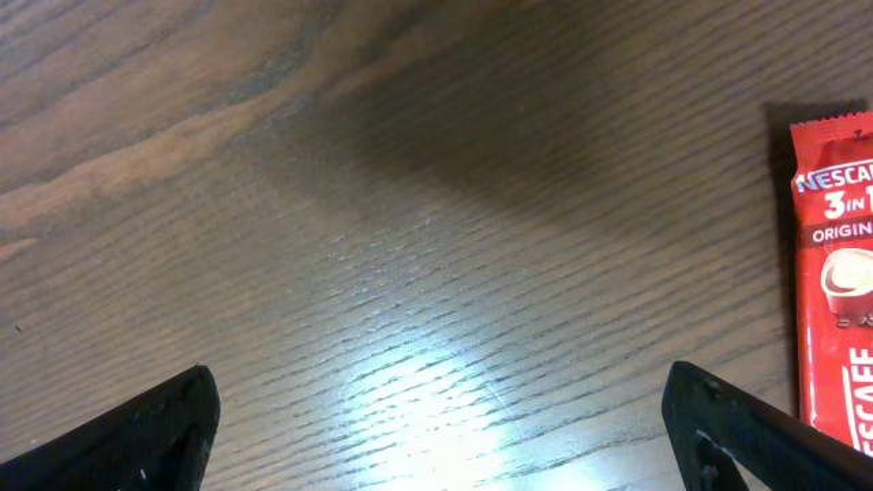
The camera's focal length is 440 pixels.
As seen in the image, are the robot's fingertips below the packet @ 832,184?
Yes.
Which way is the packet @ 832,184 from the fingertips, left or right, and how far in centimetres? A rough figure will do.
It comes to 13 cm to the right.
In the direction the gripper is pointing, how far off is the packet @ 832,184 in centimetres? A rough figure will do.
About 6 cm along the axis.
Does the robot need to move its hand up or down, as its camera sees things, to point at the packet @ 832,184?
Camera frame says up.
